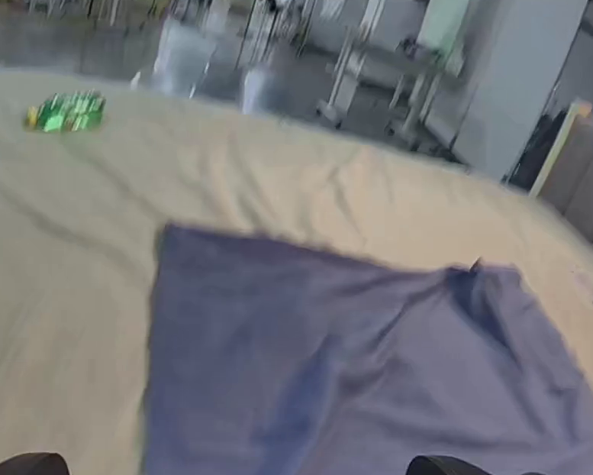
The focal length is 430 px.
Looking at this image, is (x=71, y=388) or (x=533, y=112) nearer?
(x=71, y=388)

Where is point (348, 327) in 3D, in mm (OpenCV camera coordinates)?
(57, 97, 462)

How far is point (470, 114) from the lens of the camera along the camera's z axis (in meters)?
3.64

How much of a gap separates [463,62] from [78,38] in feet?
12.95

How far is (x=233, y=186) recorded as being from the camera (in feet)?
2.22

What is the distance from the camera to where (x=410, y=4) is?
5406mm

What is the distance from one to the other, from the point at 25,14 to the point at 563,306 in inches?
253.75

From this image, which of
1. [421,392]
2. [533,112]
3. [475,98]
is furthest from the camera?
[475,98]

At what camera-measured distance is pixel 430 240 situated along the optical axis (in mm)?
754

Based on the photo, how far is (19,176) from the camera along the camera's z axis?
511 millimetres

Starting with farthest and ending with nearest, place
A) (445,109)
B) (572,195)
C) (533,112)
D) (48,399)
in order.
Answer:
(445,109) > (533,112) > (572,195) > (48,399)

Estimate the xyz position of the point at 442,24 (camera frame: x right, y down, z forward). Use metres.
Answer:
(1.503, -2.123, 3.933)

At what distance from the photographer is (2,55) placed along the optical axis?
286.1 cm

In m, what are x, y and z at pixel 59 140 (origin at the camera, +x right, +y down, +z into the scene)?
(-0.388, -0.167, 0.641)

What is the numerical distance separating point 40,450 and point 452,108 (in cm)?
435.4

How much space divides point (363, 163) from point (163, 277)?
69.5cm

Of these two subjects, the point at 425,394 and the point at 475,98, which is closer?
the point at 425,394

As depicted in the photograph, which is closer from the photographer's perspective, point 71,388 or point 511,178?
point 71,388

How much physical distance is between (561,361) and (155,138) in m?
0.78

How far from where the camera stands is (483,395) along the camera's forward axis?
448 mm

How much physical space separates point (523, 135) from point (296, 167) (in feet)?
8.82

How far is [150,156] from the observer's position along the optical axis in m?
0.69

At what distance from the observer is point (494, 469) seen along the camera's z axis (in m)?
0.35
